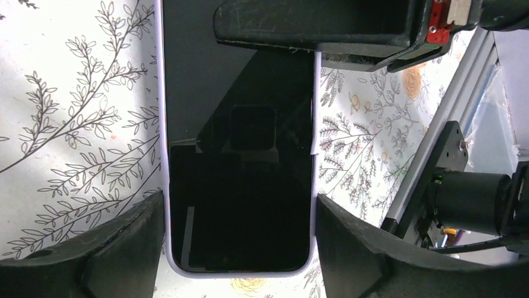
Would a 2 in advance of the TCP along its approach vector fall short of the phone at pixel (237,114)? no
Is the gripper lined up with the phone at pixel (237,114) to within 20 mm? no
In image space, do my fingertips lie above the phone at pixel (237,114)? no
